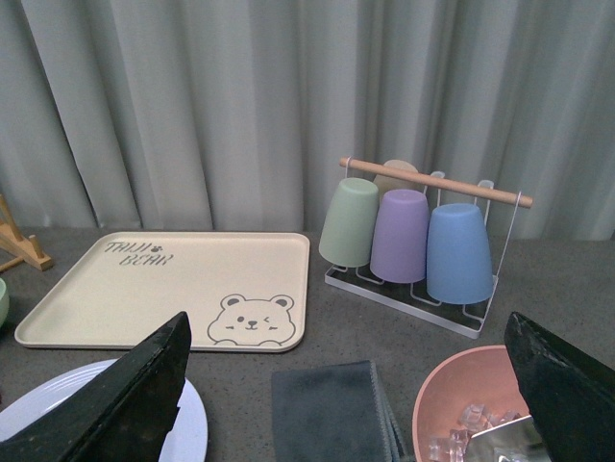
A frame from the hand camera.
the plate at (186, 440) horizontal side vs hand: left
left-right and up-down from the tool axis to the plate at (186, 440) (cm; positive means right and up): (-12.1, -27.2)
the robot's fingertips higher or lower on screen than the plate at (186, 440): higher
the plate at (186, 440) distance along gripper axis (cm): 13.4
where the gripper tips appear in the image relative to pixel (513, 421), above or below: above
